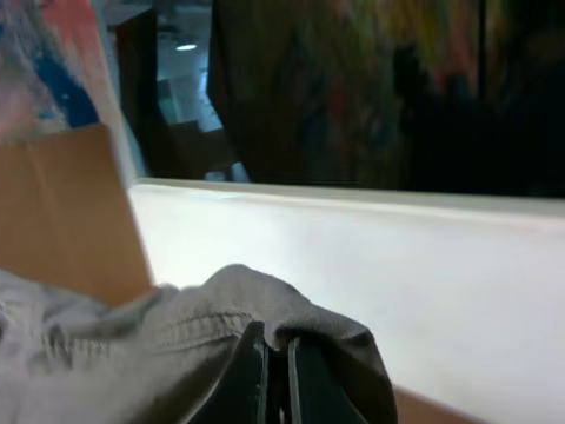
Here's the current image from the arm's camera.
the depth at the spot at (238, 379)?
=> roughly 65mm
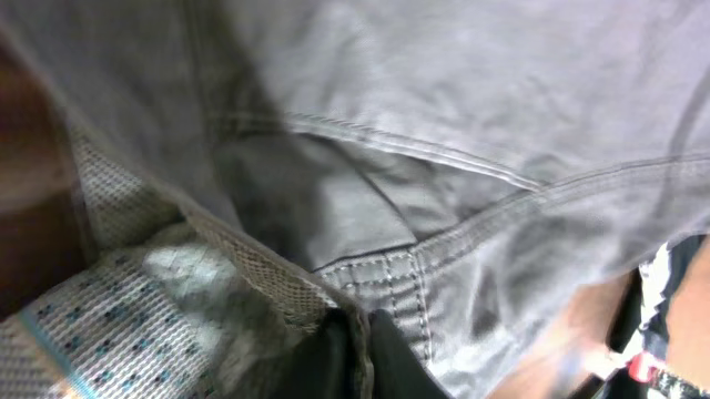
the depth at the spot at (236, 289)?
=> roughly 129mm
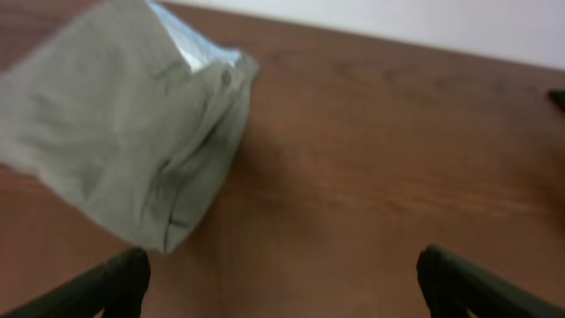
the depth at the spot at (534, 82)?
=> roughly 602mm
